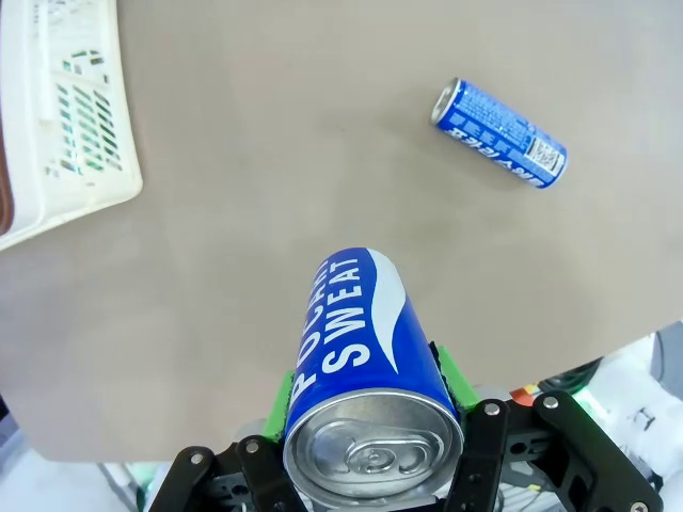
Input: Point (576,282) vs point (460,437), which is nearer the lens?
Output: Point (460,437).
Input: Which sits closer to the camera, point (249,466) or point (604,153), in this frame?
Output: Point (249,466).
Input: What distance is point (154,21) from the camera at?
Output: 12.5 inches.
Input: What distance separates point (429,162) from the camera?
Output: 14.5 inches.
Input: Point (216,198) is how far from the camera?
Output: 14.5 inches.
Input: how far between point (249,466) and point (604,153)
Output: 18.5 inches.
